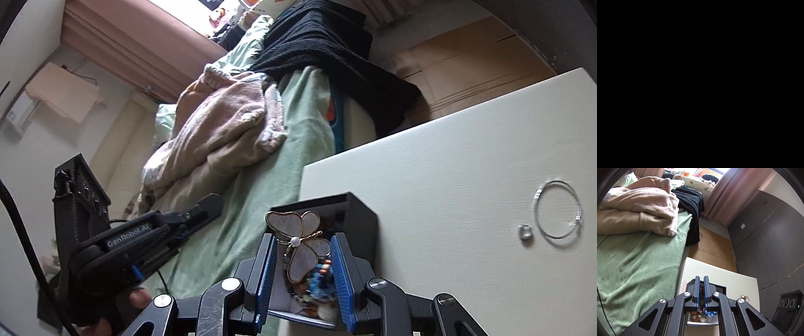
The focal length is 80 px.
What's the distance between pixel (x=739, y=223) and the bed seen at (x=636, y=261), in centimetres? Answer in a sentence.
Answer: The 3D distance between pixel (x=739, y=223) and the bed seen at (x=636, y=261) comes to 148.5 centimetres.
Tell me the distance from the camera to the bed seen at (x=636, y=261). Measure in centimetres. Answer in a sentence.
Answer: The distance between the lens and the bed seen at (x=636, y=261) is 18.3 centimetres.
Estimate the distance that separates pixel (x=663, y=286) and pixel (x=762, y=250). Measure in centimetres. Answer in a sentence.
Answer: A string stretched from pixel (x=663, y=286) to pixel (x=762, y=250) would measure 95.2 centimetres.
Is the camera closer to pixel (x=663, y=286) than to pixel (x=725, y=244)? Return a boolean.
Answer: True
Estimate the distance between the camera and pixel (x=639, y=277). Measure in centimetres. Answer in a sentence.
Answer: The camera sees pixel (x=639, y=277) at a depth of 16.6 centimetres.
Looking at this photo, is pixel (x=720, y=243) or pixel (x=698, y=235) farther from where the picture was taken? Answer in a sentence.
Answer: Comparing pixel (x=698, y=235) and pixel (x=720, y=243), the more distant object is pixel (x=720, y=243).
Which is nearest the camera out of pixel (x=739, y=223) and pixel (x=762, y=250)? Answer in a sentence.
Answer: The nearer to the camera, of pixel (x=739, y=223) and pixel (x=762, y=250), is pixel (x=762, y=250).
